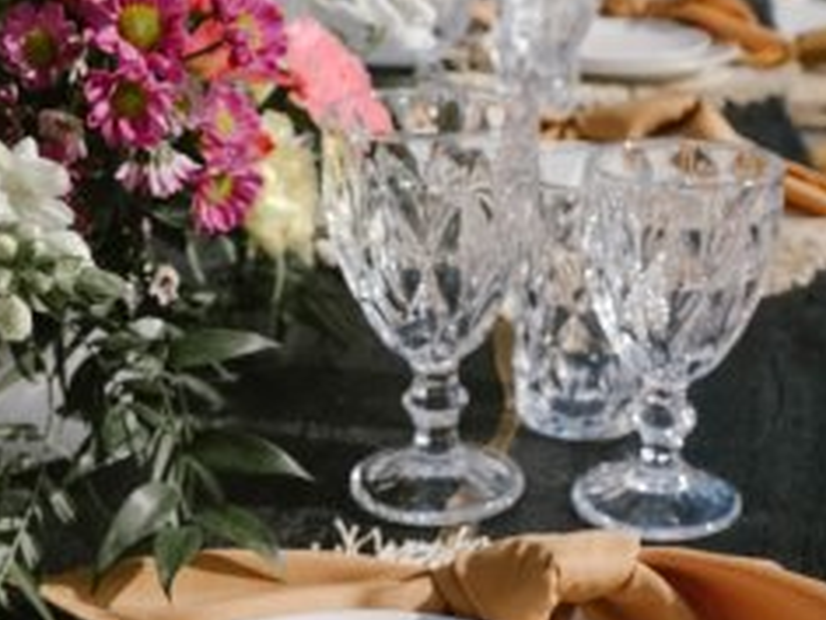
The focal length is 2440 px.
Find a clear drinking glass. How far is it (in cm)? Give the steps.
Position in the image: (432, 285)
Edges: (432, 92), (435, 523)
Span in the image = sqrt((435 - 432)^2 + (523 - 92)^2) = 431 px
Real span ≈ 16.7 cm
Distance = focal length * real span / span in the image = 2440 * 16.7 / 431 = 94.5 cm
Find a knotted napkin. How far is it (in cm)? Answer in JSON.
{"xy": [708, 131], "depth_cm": 133.3}
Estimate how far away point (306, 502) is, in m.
0.958
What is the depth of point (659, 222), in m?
0.925
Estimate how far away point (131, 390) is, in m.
0.863
